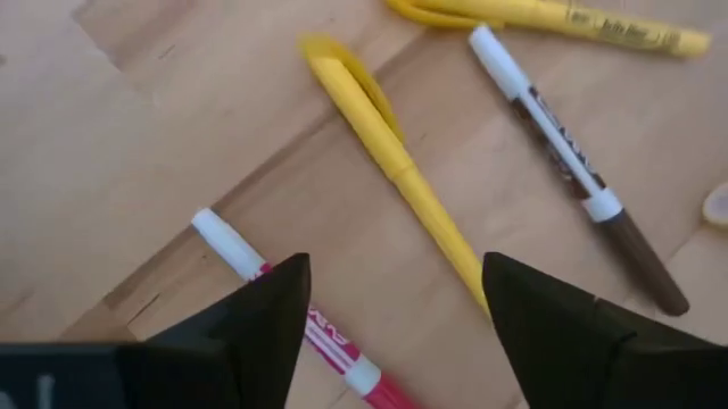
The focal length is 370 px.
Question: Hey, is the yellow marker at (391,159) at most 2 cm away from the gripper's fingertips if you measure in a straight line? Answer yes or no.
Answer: No

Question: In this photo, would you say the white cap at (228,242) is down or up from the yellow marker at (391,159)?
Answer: Down

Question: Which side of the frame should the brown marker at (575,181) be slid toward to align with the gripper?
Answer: Left

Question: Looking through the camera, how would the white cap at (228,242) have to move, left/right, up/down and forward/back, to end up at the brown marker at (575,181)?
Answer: Right: 13.7 cm, then up: 2.4 cm, then forward: 1.0 cm

